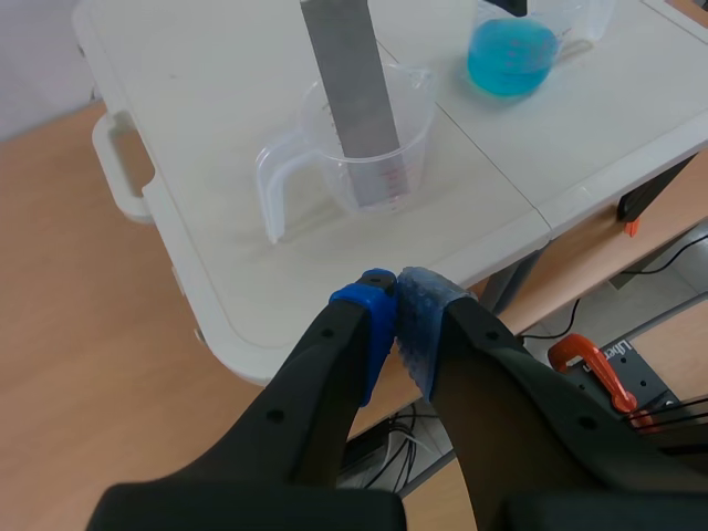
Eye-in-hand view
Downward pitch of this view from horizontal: 64 deg
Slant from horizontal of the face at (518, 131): 0 deg
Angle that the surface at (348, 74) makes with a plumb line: 35 deg
